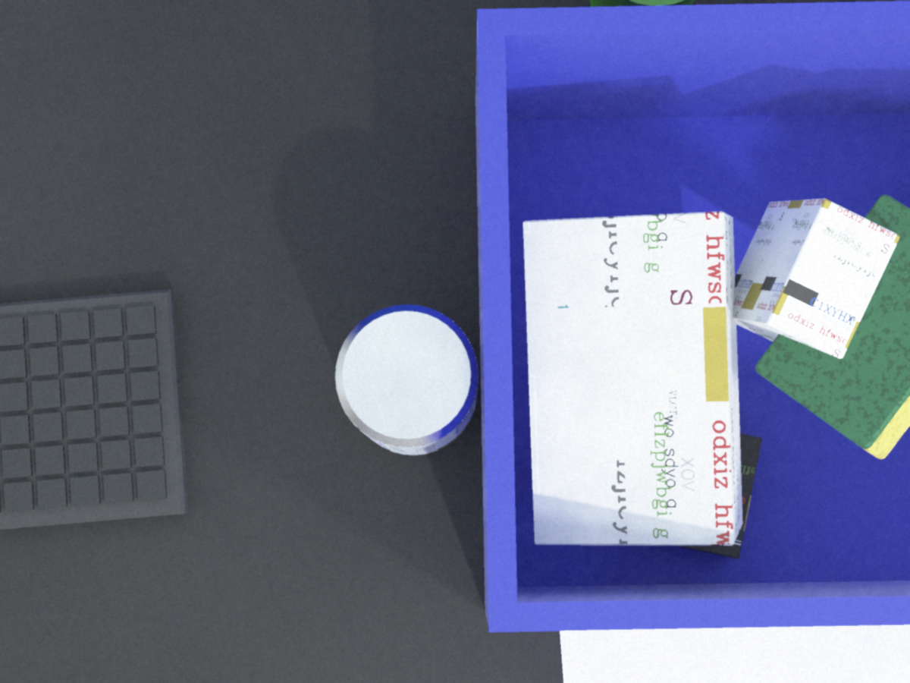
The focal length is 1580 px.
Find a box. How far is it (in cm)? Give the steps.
Position in the image: (633, 380)
Opposite edges: (628, 216), (638, 544)
Span in the image = √((638 - 628)² + (544 - 216)²) = 328 px
Actual span ≈ 16.2 cm
Distance from the camera = focal length × actual span / span in the image = 1580 × 16.2 / 328 = 78.0 cm
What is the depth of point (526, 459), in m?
0.914
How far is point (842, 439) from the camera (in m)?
0.914
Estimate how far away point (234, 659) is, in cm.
90.6
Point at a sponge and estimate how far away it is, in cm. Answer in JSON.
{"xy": [869, 360], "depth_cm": 75.3}
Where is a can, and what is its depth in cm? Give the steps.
Position in the image: (408, 379)
Opposite edges: (401, 453), (411, 305)
Span in the image = √((411 - 401)² + (453 - 305)²) = 148 px
Actual span ≈ 7.8 cm
Distance from the camera = focal length × actual span / span in the image = 1580 × 7.8 / 148 = 83.3 cm
